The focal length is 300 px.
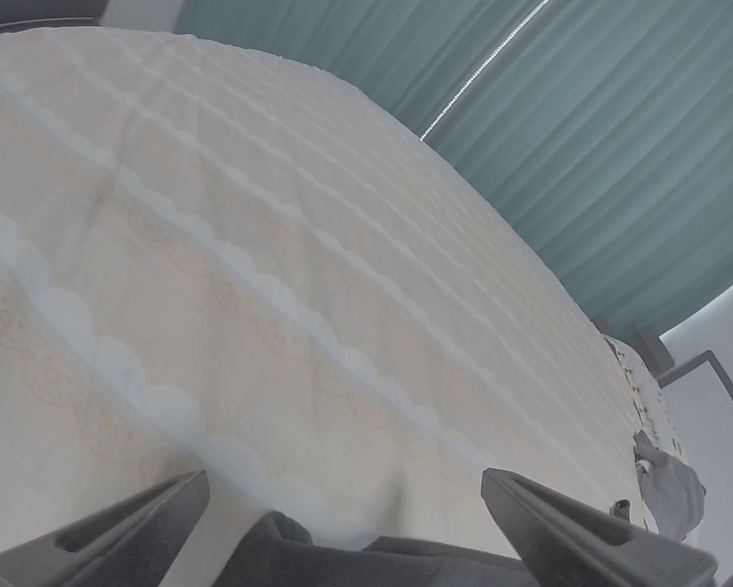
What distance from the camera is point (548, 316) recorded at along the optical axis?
567 mm

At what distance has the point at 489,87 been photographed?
112.1 centimetres

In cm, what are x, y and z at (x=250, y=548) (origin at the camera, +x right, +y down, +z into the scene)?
(-3.7, 8.3, 7.2)

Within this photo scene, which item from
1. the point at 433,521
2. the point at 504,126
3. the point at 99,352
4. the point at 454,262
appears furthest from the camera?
the point at 504,126

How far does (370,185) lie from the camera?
1.165 ft

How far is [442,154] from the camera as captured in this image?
52.28 inches

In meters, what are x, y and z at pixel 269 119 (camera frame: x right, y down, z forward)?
(-0.109, -0.206, 0.318)

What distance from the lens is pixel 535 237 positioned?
1366mm

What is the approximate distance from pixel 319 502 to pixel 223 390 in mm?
59

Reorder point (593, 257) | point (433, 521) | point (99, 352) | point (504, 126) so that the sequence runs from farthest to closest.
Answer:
point (593, 257), point (504, 126), point (433, 521), point (99, 352)

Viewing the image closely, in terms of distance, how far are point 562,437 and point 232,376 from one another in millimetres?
348

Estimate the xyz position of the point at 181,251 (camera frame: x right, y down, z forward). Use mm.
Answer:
(-91, -23, 132)

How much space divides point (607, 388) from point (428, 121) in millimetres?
1240

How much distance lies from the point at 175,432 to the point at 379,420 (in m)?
0.10

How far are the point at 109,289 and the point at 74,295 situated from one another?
0.048 ft

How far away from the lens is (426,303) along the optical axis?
0.25 meters

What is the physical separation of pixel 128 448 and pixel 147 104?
278 millimetres

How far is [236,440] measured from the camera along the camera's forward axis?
0.10 meters

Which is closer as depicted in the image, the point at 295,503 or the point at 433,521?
the point at 295,503

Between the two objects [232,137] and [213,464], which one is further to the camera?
[232,137]

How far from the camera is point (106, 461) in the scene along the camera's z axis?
63 millimetres

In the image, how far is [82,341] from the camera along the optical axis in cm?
7.9

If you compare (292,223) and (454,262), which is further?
(454,262)
